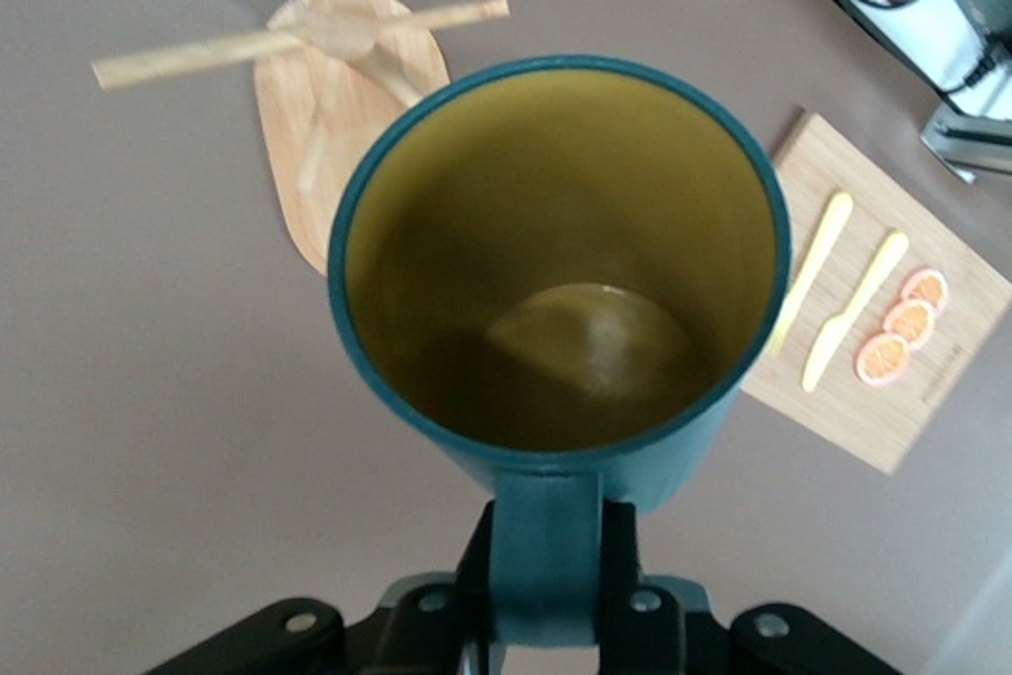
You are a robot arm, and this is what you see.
1. If the photo were read like a map with north at the top, which of the handle at (549, 514) or the teal cup at (562, 234) would be further north?
the teal cup
2. If you rotated this photo by 180 degrees, would the handle at (549, 514) be the lower of the two, compared with the teal cup at (562, 234)?
no
3. If the only one of the teal cup at (562, 234) and the handle at (549, 514) left unmoved is the one nearest the lens, is the handle at (549, 514) left unmoved?
yes
